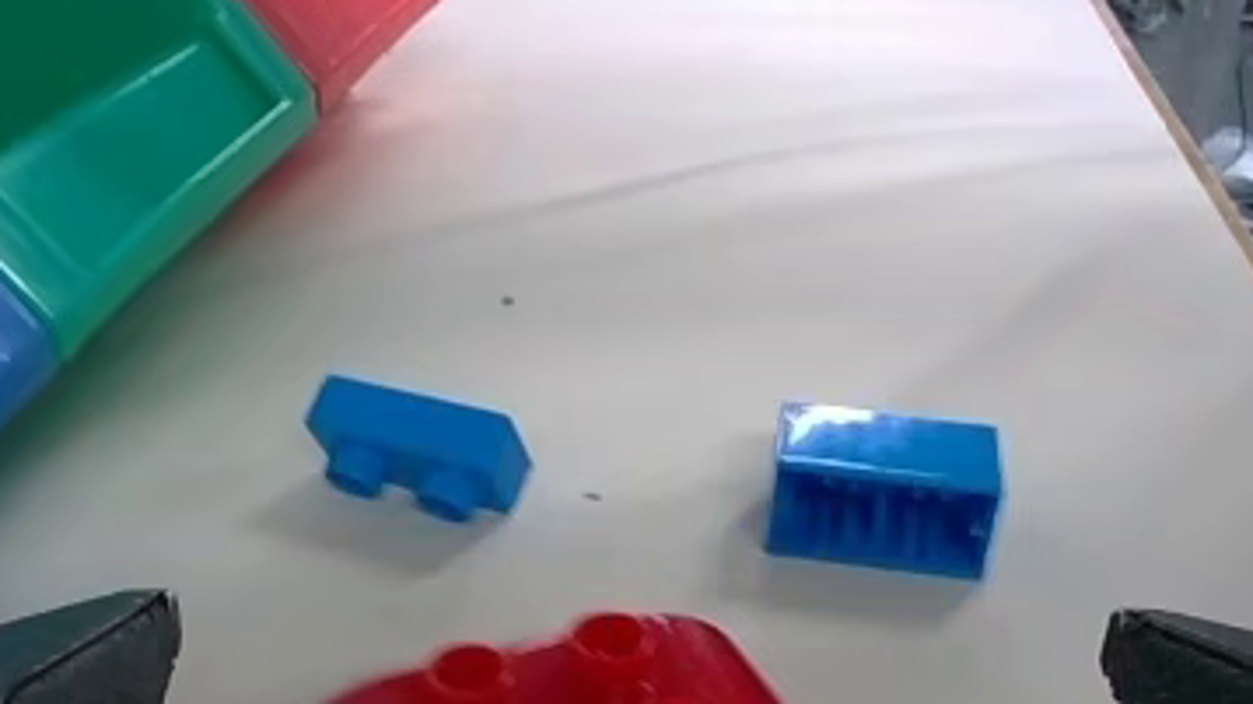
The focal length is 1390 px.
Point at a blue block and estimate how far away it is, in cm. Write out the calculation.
Pixel: (880, 488)
Opposite edges: (778, 476), (1000, 505)
Size in pixels = sqrt((1000 - 778)**2 + (505 - 476)**2) = 224 px
True size ~ 3.1 cm
Distance from the camera = focal length * true size / size in pixels = 1390 * 3.1 / 224 = 19.2 cm
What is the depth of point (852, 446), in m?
0.20
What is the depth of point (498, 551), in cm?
20.7
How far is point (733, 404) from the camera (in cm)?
24.2
